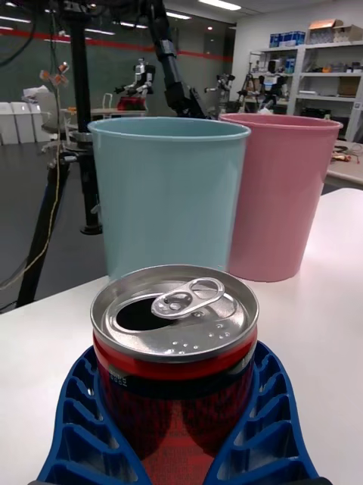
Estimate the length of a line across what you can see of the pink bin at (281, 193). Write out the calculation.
Physical size ≈ 26.4 cm
Opposite edges: (267, 281), (280, 115)
Apparent size = √((280 − 267)² + (281 − 115)²) = 167 px
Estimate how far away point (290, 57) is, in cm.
663.7
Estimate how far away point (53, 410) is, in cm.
26.3
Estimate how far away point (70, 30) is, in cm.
58.6
